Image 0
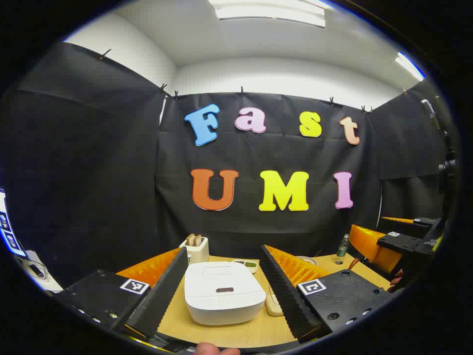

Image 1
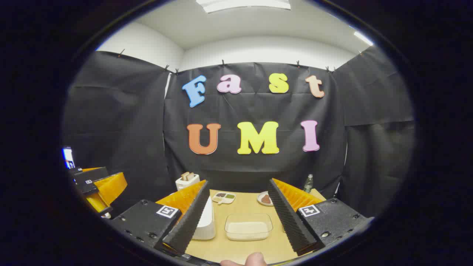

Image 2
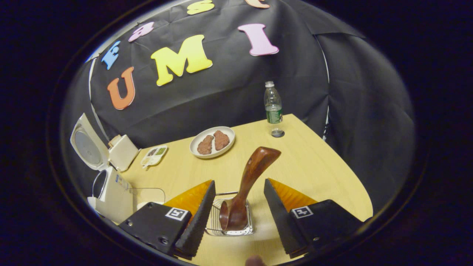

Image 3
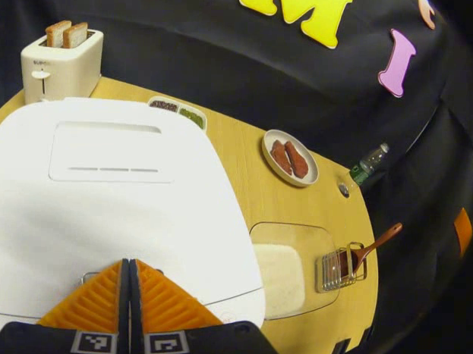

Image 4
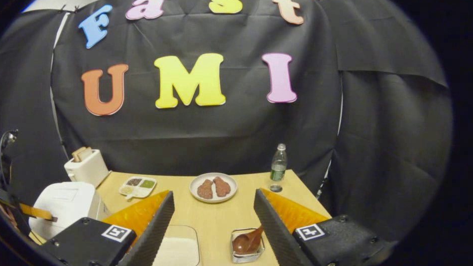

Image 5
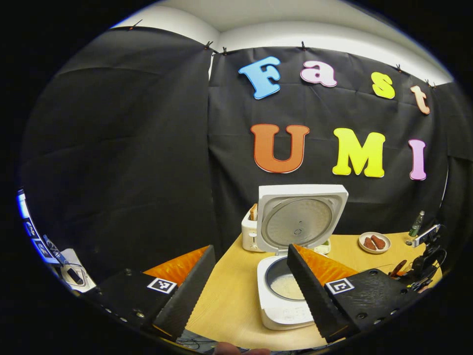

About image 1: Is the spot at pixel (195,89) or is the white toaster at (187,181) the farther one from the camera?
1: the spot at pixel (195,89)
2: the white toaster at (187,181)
1
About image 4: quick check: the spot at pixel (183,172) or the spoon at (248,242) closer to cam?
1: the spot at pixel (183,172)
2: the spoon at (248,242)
2
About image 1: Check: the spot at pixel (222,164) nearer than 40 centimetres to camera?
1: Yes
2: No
2
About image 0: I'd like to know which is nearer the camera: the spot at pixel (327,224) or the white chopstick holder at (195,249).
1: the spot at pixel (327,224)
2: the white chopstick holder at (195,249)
2
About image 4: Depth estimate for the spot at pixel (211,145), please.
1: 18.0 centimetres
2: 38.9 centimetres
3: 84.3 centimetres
3
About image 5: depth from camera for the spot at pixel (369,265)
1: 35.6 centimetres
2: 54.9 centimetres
1
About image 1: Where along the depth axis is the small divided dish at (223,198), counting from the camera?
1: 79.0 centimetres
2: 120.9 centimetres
1
